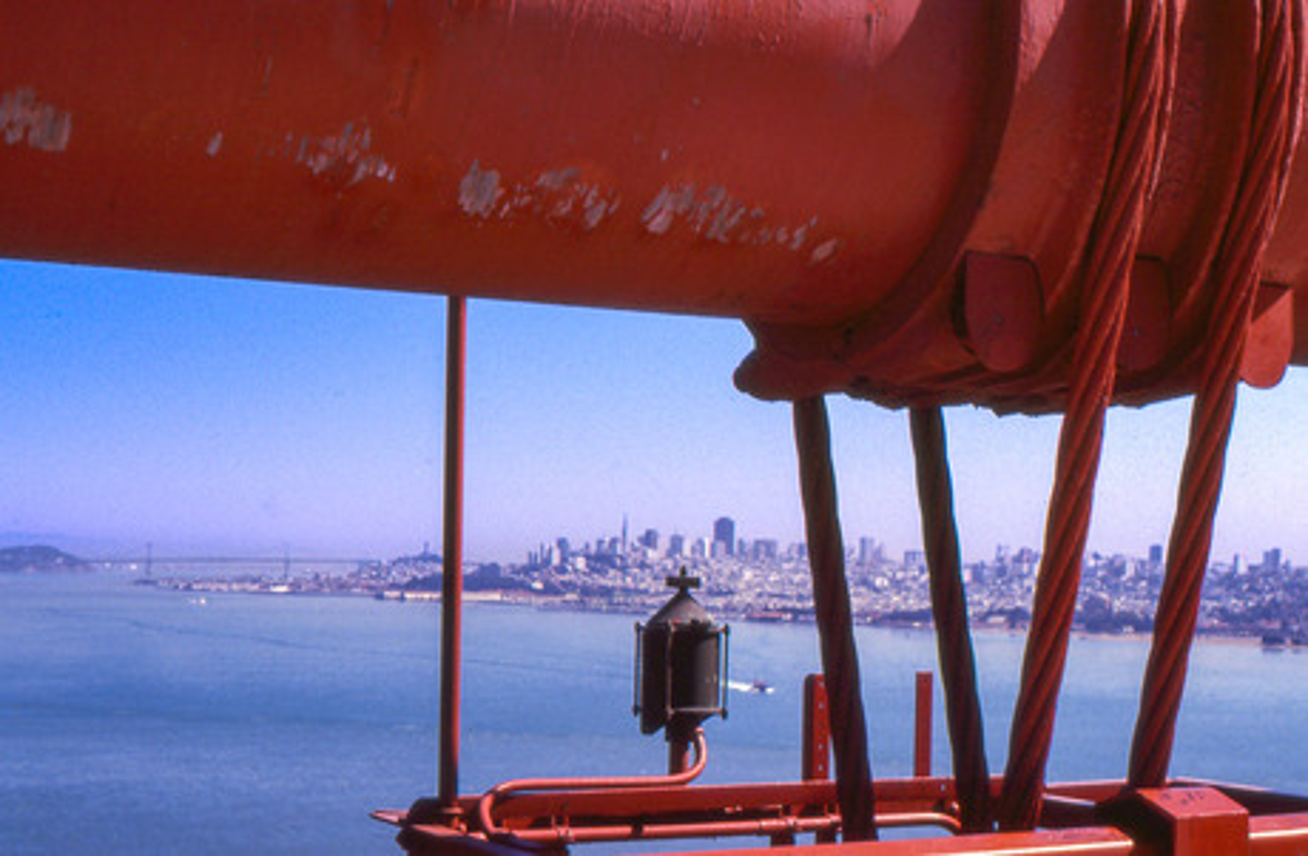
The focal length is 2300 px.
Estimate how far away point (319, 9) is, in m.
3.420
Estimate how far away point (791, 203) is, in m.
3.808
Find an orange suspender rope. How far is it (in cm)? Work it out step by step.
Location: (834, 621)
Endpoints: (806, 399), (862, 837)
Size in pixels = sqrt((862 - 806)^2 + (837 - 399)^2) = 442 px
True size: about 87.1 cm
Depth = focal length * true size / size in pixels = 2300 * 87.1 / 442 = 453.2 cm
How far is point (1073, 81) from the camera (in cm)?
386.4
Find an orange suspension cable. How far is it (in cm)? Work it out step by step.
Location: (951, 618)
Endpoints: (922, 408), (979, 828)
Size in pixels = sqrt((979 - 922)^2 + (828 - 408)^2) = 424 px
True size: about 85.9 cm
Depth = focal length * true size / size in pixels = 2300 * 85.9 / 424 = 466.0 cm
